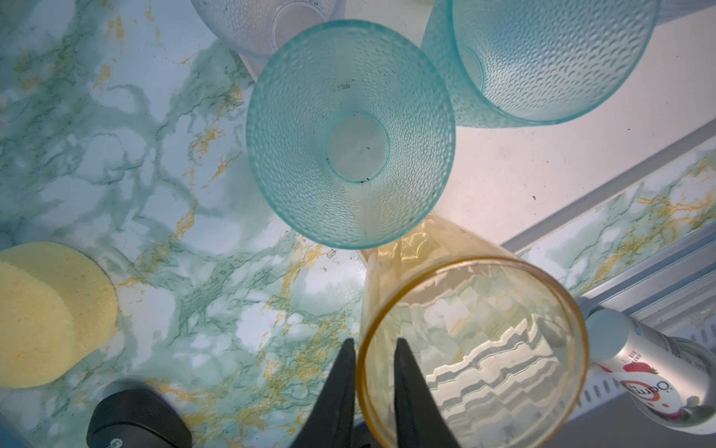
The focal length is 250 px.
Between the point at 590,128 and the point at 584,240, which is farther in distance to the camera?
the point at 584,240

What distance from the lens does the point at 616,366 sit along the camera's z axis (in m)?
0.213

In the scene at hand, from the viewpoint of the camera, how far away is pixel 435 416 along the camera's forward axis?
6.0 cm

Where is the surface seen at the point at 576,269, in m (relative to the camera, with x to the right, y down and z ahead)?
(0.196, 0.056, 0.242)

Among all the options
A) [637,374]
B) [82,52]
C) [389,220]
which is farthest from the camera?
[637,374]

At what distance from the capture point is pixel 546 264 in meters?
0.239

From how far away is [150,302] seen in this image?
22.7 cm

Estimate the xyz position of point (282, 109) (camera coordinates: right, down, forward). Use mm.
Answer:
(-33, -34, 91)

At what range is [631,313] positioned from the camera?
0.255m

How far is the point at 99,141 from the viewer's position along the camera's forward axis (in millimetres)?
199

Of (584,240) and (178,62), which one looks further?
(584,240)

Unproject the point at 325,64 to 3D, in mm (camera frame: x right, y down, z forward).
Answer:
(-17, -48, 88)

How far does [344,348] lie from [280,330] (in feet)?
0.608

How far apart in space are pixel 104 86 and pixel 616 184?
42.7cm

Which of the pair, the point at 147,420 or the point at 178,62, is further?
the point at 147,420

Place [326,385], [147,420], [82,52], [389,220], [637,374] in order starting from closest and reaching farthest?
[326,385] < [389,220] < [82,52] < [637,374] < [147,420]

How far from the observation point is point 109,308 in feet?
0.714

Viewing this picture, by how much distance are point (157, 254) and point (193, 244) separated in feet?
0.107

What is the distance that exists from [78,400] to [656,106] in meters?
0.582

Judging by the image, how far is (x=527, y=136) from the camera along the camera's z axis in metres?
0.210

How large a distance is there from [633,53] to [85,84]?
330 mm

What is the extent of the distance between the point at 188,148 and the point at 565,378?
270 millimetres

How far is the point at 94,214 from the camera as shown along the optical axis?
21.0cm
